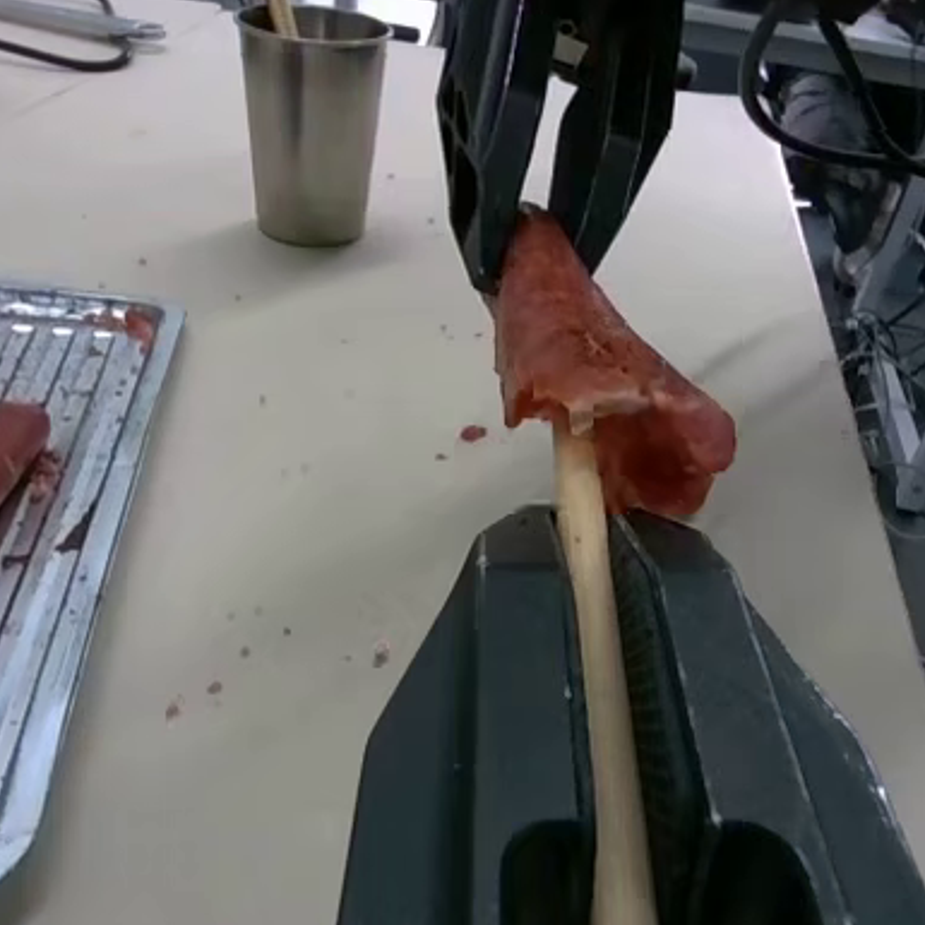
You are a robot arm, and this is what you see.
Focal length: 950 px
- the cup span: 101 millimeters.
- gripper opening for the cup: 53 millimeters.
